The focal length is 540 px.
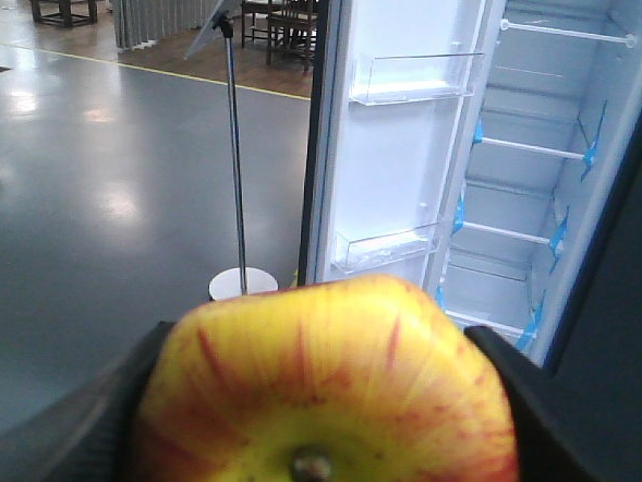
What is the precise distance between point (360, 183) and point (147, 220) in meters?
1.774

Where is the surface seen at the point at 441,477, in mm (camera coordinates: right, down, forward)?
(18, 36, 83)

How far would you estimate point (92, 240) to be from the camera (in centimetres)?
247.4

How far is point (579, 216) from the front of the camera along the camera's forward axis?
4.524 feet

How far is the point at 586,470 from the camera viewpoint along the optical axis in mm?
73

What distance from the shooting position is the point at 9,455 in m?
0.070

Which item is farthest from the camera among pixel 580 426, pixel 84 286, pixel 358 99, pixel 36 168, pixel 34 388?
pixel 36 168

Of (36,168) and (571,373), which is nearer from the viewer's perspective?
(571,373)

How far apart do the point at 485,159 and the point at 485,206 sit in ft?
0.551

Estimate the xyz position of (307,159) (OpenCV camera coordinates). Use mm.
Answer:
(-28, -167, 1103)

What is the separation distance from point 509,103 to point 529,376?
1.730 metres

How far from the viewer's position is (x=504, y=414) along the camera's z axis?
89mm

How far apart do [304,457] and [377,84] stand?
1002mm

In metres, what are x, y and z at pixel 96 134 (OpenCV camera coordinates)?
(-1.480, -0.703, 3.574)

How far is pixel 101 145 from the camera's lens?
3.421 m

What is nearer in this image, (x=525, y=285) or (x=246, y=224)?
(x=525, y=285)

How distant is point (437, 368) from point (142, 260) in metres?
2.427

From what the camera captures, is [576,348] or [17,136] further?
[17,136]

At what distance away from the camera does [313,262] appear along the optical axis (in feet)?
3.957

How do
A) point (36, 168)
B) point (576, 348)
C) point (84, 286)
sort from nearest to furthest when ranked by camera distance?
point (576, 348)
point (84, 286)
point (36, 168)

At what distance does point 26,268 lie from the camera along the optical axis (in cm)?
226.3

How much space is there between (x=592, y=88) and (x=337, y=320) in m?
1.687

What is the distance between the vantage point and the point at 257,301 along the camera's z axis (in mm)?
92
